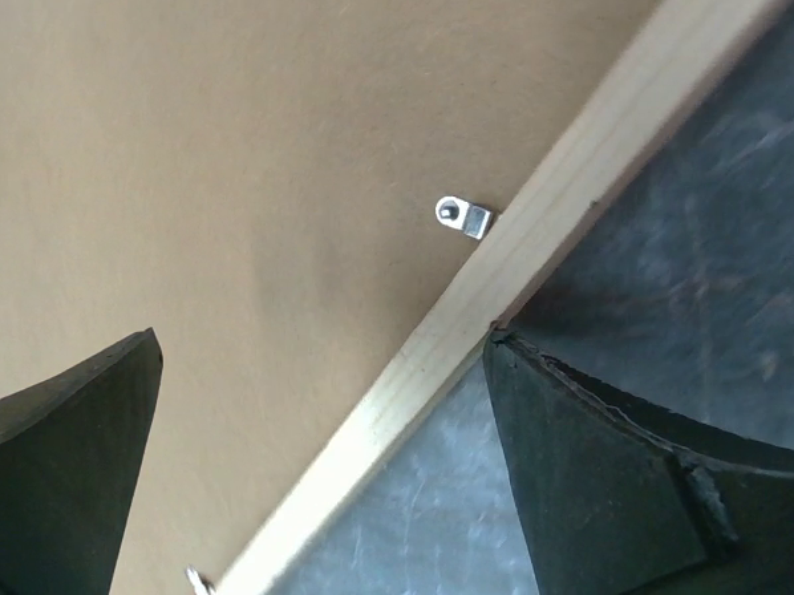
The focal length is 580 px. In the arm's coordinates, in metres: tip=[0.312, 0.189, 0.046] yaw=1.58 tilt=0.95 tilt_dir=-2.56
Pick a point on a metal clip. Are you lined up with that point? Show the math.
Metal clip: pixel (460, 215)
Spot straight below the gripper: (386, 322)
Gap right in the image: about 0.022 m
Gap up in the image: about 0.033 m
Image right, in the arm's axes = (cos(yaw), sin(yaw)) = (cos(1.58), sin(1.58)) = (-0.009, 1.000)
Image up, in the arm's axes = (-sin(yaw), cos(yaw)) = (-1.000, -0.009)
Move = gap right * image right + gap up * image up = 0.022 * (-0.009, 1.000) + 0.033 * (-1.000, -0.009) = (-0.033, 0.022) m
New position = tip + move = (0.312, 0.189) + (-0.033, 0.022) = (0.279, 0.211) m
Distance to move = sqrt((-0.033)^2 + 0.022^2) = 0.040 m
Lined up (within 0.02 m)? 0.040 >= 0.02, so no
